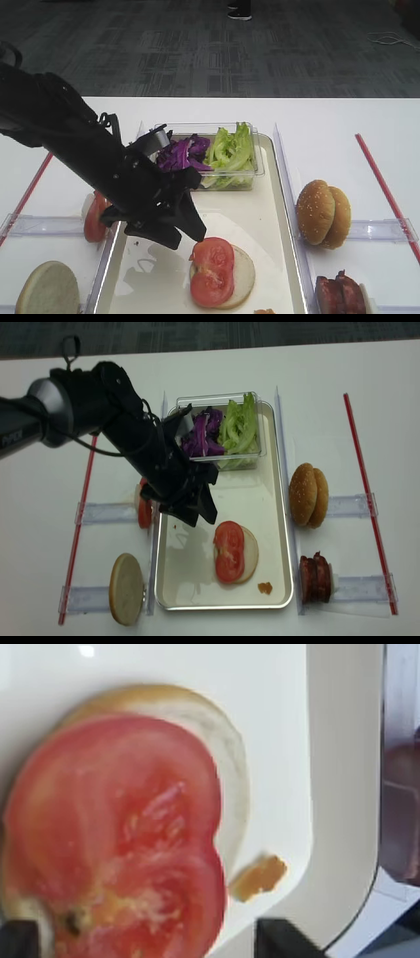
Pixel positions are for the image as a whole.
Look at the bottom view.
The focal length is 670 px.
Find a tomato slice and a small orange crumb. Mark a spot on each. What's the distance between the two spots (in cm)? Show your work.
Tomato slice: at (115, 866), depth ≈ 16.2 cm
Small orange crumb: at (258, 876), depth ≈ 24.7 cm
Gap in the image plane ≈ 5.0 cm
Depth gap = 24.7 - 16.2 = 8.5 cm
Distance = √(gap in the image plane² + depth gap²) = √(5.0² + 8.5²) = 9.9 cm
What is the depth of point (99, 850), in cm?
15.8
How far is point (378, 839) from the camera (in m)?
0.255
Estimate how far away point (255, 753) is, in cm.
23.0
